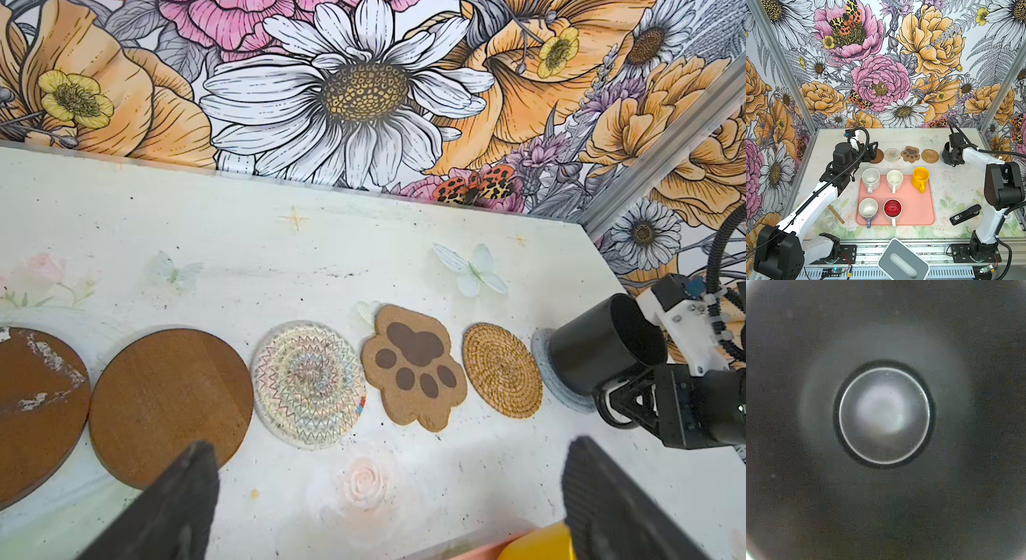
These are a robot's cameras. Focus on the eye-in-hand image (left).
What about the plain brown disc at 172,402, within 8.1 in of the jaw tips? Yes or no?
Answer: No
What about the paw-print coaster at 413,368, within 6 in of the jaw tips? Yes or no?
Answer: No
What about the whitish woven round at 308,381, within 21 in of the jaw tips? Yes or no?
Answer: Yes
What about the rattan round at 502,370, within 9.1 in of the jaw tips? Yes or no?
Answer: No
